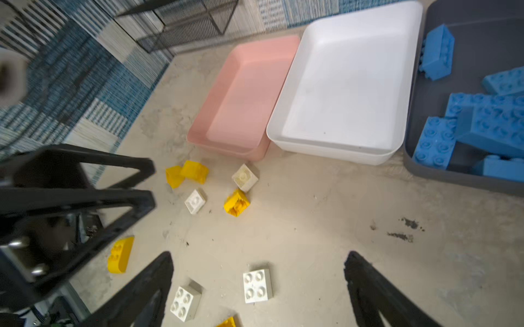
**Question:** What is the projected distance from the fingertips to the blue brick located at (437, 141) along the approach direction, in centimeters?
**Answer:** 13.9 cm

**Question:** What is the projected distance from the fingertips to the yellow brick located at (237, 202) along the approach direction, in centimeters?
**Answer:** 16.9 cm

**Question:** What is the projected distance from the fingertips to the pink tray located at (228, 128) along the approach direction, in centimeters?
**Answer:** 33.3 cm

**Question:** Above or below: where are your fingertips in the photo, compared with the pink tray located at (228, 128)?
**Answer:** below

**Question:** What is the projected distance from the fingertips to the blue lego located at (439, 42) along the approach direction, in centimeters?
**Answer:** 22.6 cm

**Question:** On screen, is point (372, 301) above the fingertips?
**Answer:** no

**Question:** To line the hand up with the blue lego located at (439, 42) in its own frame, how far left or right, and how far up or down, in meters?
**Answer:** right by 0.247 m, up by 0.110 m

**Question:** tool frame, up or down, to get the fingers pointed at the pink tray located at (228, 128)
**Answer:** down

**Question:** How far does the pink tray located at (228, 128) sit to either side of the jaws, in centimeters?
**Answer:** left by 6.4 cm

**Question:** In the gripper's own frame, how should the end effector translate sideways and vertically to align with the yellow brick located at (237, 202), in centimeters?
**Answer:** left by 3.1 cm, down by 9.6 cm

